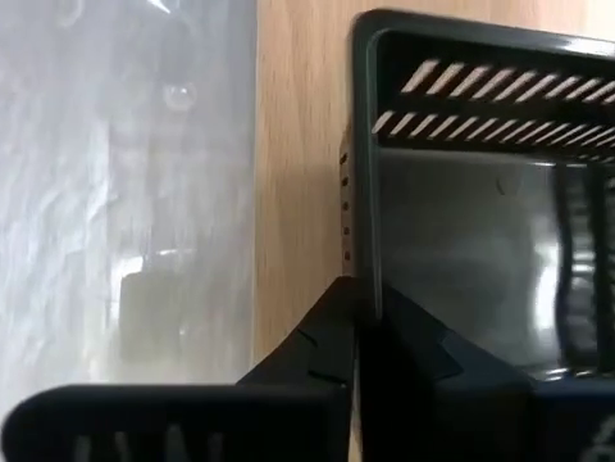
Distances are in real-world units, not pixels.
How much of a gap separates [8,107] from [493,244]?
0.655 ft

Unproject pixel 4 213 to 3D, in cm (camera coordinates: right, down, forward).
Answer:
(-11.3, -0.6, 16.1)

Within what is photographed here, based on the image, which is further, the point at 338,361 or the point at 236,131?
the point at 236,131

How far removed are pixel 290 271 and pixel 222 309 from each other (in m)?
0.032

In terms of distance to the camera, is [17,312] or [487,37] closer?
[487,37]

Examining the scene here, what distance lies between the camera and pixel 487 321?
6.68 inches

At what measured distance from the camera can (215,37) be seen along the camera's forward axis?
6.97 inches

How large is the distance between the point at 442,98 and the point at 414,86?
0.013 meters

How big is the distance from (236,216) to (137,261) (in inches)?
1.66

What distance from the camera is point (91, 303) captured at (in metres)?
0.164

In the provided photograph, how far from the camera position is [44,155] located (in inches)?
6.45

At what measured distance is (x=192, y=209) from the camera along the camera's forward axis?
17.2 cm

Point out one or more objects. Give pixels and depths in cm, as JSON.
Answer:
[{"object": "board", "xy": [303, 193], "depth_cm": 17.9}]

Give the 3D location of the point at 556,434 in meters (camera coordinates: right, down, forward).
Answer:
(0.022, 0.018, 0.035)

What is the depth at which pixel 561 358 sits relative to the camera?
0.175 m

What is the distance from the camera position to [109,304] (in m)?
0.165

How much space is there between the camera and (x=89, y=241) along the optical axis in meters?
0.165

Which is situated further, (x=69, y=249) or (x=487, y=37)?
(x=69, y=249)
